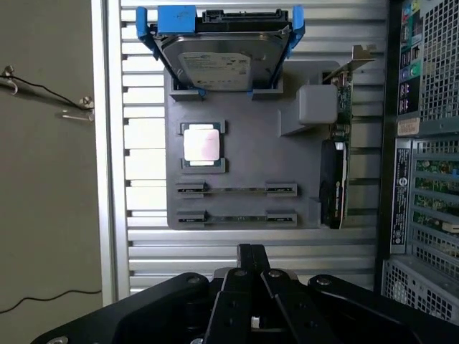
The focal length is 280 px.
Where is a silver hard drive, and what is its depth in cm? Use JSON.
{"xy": [226, 61], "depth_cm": 24.3}
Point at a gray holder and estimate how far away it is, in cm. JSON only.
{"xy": [243, 128], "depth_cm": 35.0}
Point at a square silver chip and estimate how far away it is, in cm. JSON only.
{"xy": [201, 145], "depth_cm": 33.8}
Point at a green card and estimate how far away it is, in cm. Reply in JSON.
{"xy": [333, 179], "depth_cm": 28.4}
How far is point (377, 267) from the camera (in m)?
0.365
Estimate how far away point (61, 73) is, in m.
1.242
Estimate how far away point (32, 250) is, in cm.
132.4
